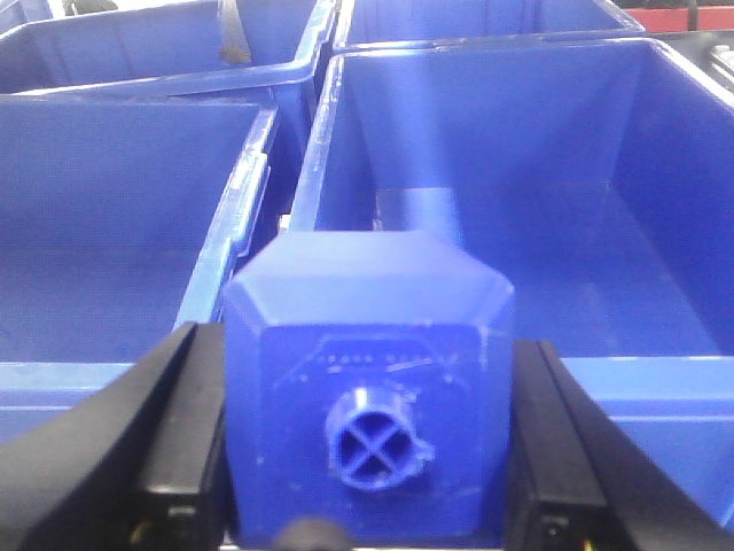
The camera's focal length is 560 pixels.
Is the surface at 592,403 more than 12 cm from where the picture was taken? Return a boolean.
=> False
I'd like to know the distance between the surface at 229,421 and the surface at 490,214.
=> About 60 cm
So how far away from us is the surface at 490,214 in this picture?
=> About 65 cm
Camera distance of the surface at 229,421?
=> About 8 cm
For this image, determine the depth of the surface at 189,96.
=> About 55 cm
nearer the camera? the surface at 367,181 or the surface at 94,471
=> The surface at 94,471
